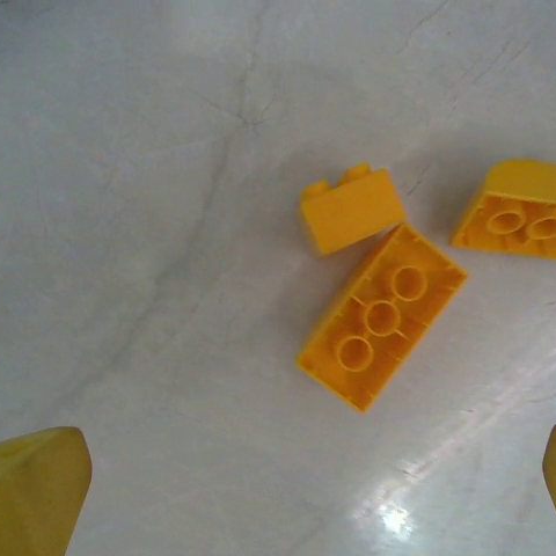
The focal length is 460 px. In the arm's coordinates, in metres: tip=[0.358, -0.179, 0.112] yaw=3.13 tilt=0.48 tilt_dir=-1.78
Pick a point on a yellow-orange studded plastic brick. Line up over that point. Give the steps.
Yellow-orange studded plastic brick: at (539, 209)
Spot straight below the gripper: (292, 370)
Gap right in the image ≈ 0.087 m
Gap up in the image ≈ 0.061 m
Image right, in the arm's axes = (cos(yaw), sin(yaw)) = (cos(3.13), sin(3.13)) = (-1.000, 0.012)
Image up, in the arm's axes = (-sin(yaw), cos(yaw)) = (-0.012, -1.000)
Move = gap right * image right + gap up * image up = 0.087 * (-1.000, 0.012) + 0.061 * (-0.012, -1.000) = (-0.088, -0.060) m
Goal = tip + move = (0.358, -0.179) + (-0.088, -0.060) = (0.270, -0.239) m
Length of the move = sqrt((-0.088)^2 + (-0.060)^2) = 0.107 m
Lined up already (within 0.02 m)? 0.107 >= 0.02, so no
